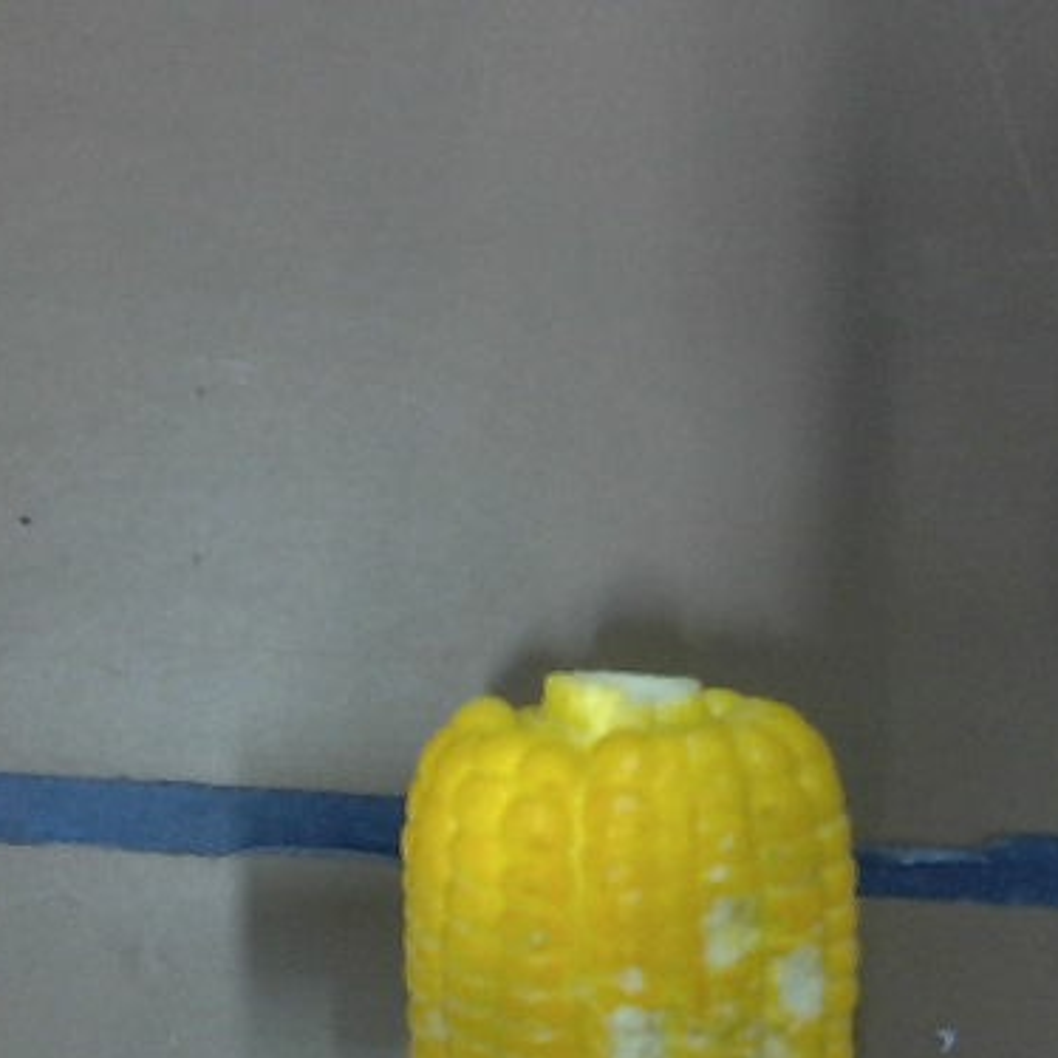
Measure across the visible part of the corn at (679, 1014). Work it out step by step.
Actual size: about 4.8 cm
Edge pixels: (408, 1014), (855, 1014)
Size in pixels = 855 - 408 = 447 px
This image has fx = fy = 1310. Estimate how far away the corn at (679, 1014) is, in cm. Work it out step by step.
Distance = focal length * actual size / size in pixels = 1310 * 4.8 / 447 = 14.1 cm
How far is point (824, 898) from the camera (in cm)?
13.6
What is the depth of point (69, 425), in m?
0.17
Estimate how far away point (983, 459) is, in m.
0.17
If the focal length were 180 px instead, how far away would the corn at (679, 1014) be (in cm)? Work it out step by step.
Distance = focal length * actual size / size in pixels = 180 * 4.8 / 447 = 1.9 cm
